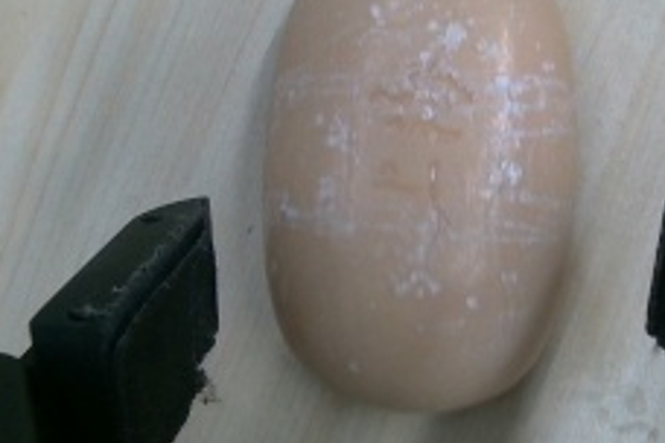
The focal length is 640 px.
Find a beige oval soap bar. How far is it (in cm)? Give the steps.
Position in the image: (418, 161)
Edges: (266, 169), (576, 169)
Apparent size = 576 - 266 = 310 px
Real size ≈ 5.6 cm
Depth = focal length · real size / apparent size = 640 · 5.6 / 310 = 11.6 cm
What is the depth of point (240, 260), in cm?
13.7
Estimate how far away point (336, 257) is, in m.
0.109
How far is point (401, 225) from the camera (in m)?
0.108
